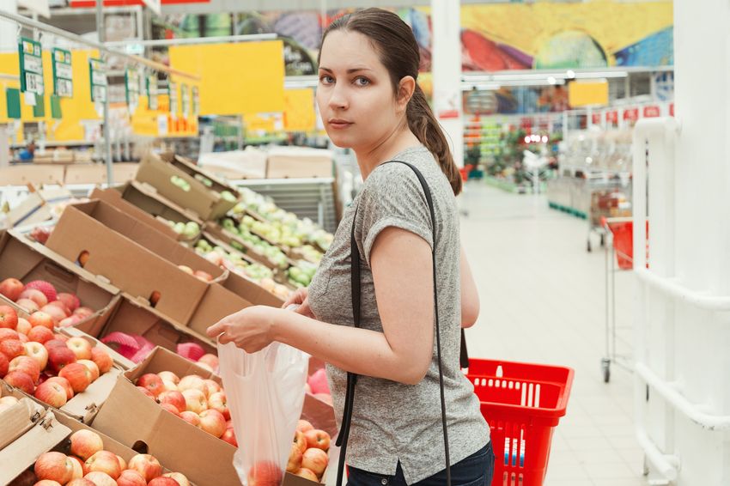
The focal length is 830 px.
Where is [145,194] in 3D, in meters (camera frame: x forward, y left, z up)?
(4.77, 1.26, 0.28)

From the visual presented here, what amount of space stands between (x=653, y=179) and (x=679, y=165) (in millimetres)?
175

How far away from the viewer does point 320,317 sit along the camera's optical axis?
155 centimetres

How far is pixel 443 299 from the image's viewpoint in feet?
4.92

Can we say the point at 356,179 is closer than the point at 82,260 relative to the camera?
No

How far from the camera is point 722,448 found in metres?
2.98

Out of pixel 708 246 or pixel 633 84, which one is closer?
pixel 708 246

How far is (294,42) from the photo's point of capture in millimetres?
20562

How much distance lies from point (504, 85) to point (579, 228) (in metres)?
9.67

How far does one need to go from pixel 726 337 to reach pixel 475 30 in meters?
18.6

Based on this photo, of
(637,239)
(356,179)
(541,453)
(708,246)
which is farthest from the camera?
(356,179)

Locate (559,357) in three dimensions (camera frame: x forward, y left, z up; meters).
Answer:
(6.09, -1.43, -0.84)

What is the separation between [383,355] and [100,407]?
1.12 meters

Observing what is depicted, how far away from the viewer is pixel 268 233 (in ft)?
18.9

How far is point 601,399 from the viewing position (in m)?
5.16

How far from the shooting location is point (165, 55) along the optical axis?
2073 cm

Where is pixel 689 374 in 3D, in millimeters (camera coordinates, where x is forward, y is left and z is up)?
(3225, -1262, -513)

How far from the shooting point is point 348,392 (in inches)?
59.8

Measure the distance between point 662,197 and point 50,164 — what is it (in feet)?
27.2

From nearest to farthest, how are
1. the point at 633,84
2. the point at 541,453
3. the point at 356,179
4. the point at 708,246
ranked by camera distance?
the point at 541,453, the point at 708,246, the point at 356,179, the point at 633,84

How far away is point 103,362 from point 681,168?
2.24 m

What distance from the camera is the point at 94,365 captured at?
2547 millimetres

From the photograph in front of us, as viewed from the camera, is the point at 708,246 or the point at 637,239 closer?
the point at 708,246
